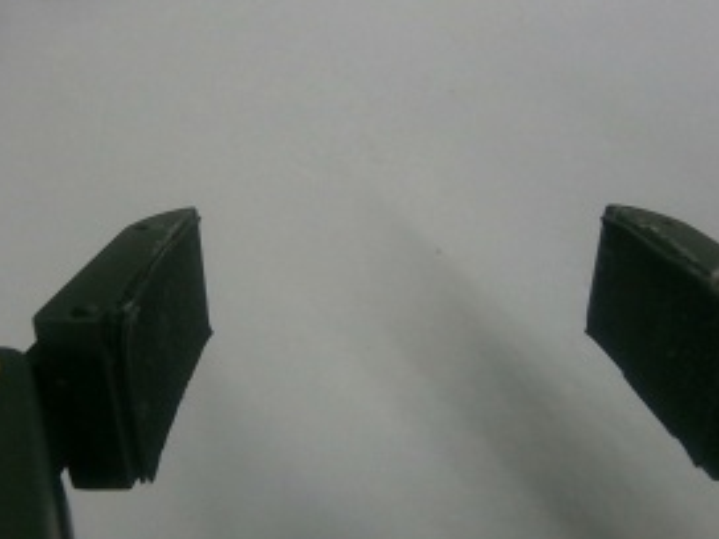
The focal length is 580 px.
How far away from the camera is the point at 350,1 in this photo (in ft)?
0.734

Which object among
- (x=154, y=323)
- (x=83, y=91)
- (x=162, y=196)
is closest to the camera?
(x=154, y=323)

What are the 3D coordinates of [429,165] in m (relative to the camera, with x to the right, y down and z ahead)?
(0.022, -0.032, 0.178)

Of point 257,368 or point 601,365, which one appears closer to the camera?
point 601,365

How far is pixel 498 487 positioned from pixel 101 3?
266 millimetres

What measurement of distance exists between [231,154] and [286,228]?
40mm

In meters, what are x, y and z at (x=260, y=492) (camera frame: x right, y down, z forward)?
(-0.024, 0.055, 0.143)

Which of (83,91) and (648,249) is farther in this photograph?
(83,91)

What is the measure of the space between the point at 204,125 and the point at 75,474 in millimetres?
157

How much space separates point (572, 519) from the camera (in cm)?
12.5

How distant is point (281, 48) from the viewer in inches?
8.64

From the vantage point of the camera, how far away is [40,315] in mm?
70

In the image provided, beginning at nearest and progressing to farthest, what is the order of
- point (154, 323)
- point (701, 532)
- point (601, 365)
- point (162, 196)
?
1. point (154, 323)
2. point (701, 532)
3. point (601, 365)
4. point (162, 196)

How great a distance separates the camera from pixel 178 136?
0.688ft

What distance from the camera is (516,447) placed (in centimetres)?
13.4

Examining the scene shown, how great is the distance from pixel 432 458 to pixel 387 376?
2.3cm

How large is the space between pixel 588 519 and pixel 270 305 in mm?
97

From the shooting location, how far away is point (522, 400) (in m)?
0.139

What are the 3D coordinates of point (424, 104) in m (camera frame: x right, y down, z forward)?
(0.021, -0.055, 0.190)

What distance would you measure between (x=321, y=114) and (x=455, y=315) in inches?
3.50

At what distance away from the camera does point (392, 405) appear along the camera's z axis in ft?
0.478

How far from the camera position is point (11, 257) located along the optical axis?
200 mm

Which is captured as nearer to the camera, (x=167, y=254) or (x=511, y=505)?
(x=167, y=254)
